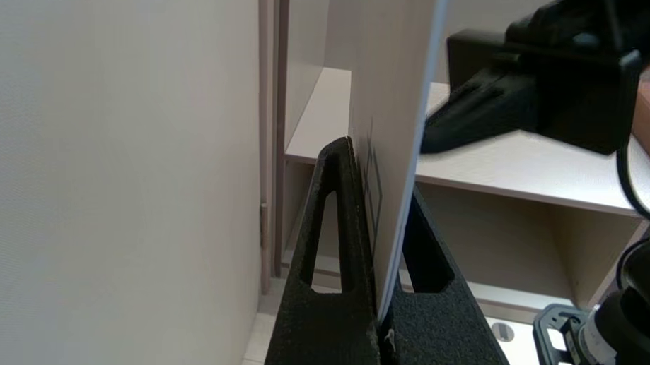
Q: Please verify whether the lens is less than 500 millimeters from point (304, 36).
A: no
Q: So how far away from us is point (126, 334) in this picture (millimeters)?
A: 449
Q: Next, the distance between point (3, 349) and point (271, 238). (Unit: millimeters)
A: 784
Q: Depth of point (143, 354) from the viewer (millimeters)?
A: 495
Q: how far apart point (143, 354) and point (304, 36)
(Unit: millimeters)
A: 728
Q: Point (271, 238) or point (3, 349), which one's closer?
A: point (3, 349)
